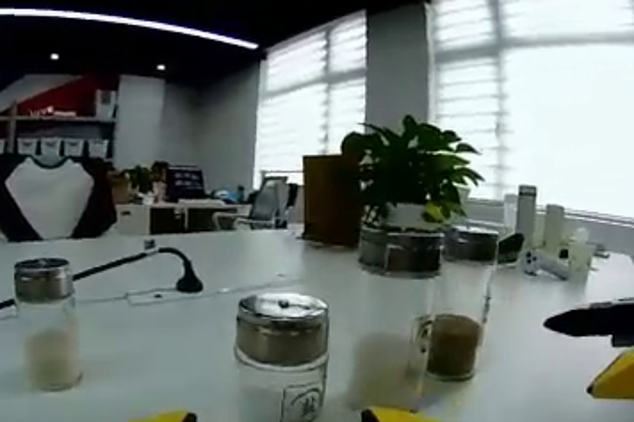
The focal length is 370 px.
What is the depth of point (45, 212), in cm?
98.6
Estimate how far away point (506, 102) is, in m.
2.06
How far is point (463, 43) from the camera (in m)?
2.24
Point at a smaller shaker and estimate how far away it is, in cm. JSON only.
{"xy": [48, 326], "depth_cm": 21.0}
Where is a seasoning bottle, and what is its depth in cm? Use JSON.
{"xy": [282, 380], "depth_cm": 15.6}
